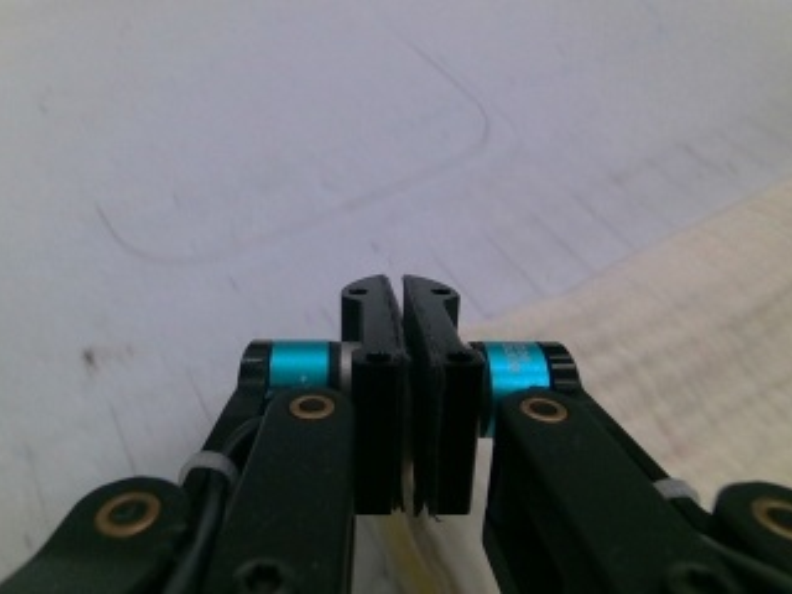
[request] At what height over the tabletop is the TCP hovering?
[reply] 2.7 centimeters
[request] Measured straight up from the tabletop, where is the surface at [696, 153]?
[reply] 0.0 centimeters
